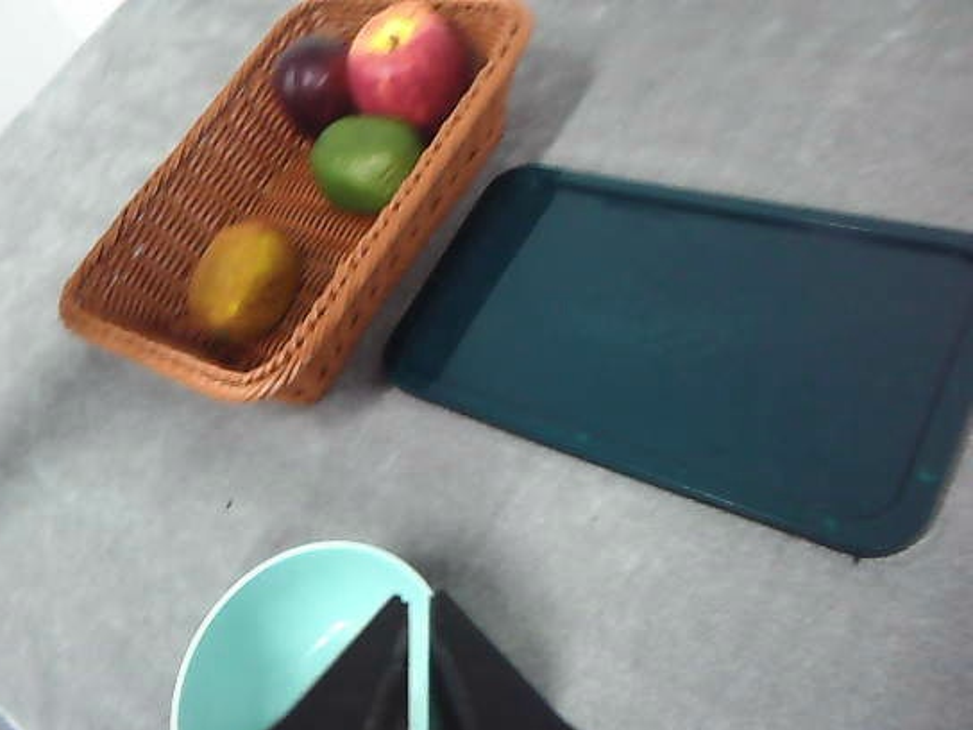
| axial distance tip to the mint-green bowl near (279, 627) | 20.8 centimeters |
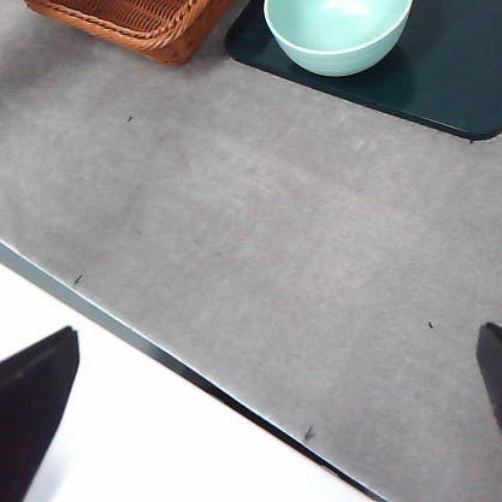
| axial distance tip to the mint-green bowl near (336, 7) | 42.2 centimeters |
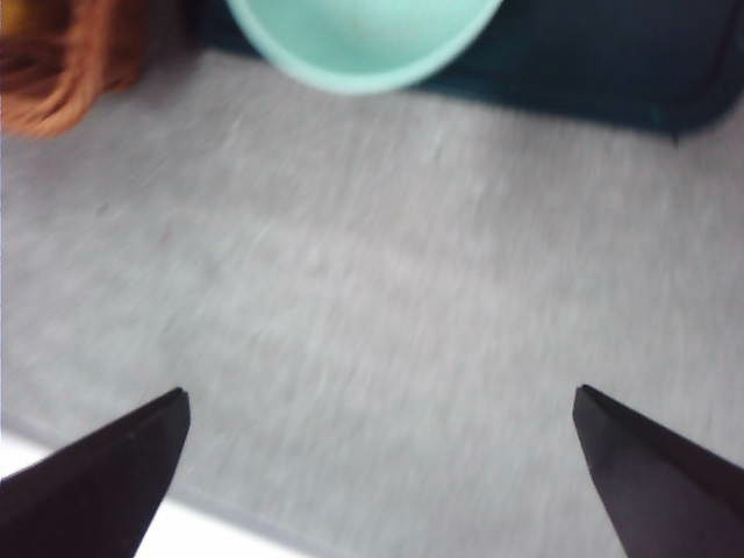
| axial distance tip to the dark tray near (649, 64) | 13.7 centimeters |
